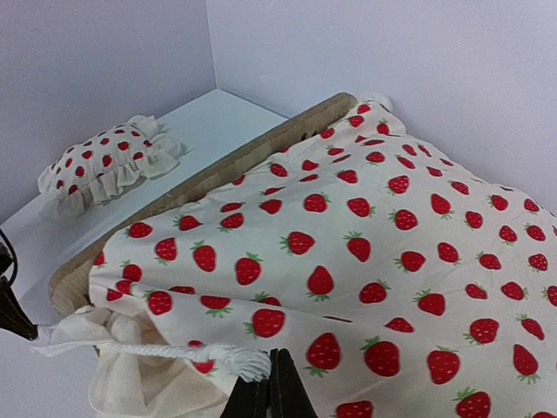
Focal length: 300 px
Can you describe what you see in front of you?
A white cloth with a red strawberry print is draped over a brown edge, with a white rope in front and a small matching ruffled pillow on a white surface behind.
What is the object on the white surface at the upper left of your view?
A small ruffled pillow
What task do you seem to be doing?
Handling a white rope by patterned cloth
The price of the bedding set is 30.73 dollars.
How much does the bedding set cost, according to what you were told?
The bedding set costs 30.73 dollars.
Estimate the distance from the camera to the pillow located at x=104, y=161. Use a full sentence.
In this image, the depth of the pillow located at x=104, y=161 is roughly 418 millimetres.
